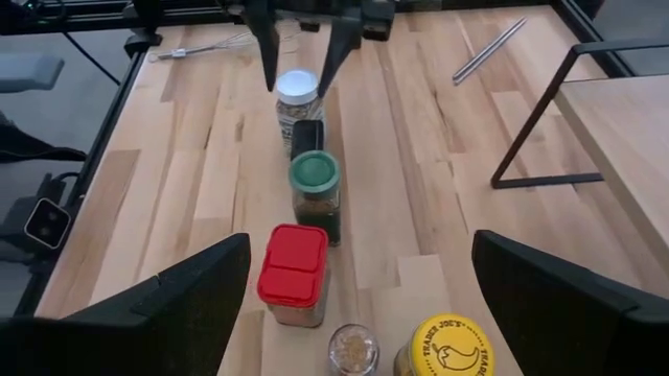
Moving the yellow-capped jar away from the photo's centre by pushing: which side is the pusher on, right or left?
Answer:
Left
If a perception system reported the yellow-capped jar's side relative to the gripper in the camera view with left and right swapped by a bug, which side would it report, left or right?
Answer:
Left
